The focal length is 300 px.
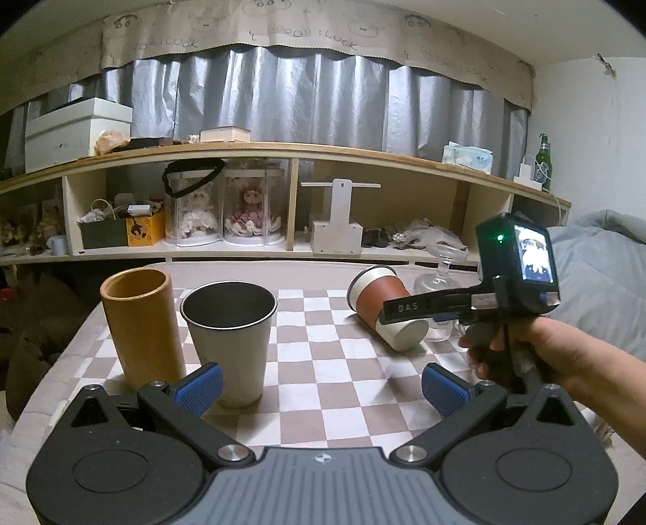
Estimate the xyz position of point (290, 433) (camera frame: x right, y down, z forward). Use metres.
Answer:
(-0.029, 0.125, 0.252)

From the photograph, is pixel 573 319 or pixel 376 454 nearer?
pixel 376 454

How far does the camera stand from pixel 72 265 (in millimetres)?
733

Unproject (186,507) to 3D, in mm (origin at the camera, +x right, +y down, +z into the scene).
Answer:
(-25, 39, 41)

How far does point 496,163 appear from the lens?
1032mm

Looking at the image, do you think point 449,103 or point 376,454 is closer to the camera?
point 376,454

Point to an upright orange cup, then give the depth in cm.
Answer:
[141,327], 22.0 cm

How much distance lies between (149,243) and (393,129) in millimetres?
916

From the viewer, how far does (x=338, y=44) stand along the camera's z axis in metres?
0.79

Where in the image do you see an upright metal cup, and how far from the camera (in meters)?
(228, 335), 0.220 meters

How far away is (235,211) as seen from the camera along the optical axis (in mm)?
839

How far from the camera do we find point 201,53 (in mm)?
757

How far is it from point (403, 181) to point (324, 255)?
1.493 feet

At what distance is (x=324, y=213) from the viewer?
831 mm

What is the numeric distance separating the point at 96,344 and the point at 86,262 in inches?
25.27

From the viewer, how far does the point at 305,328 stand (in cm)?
41.0

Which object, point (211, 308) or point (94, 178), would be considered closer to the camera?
point (211, 308)

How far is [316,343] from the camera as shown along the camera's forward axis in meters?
0.38

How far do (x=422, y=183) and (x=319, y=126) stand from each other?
42.3 cm
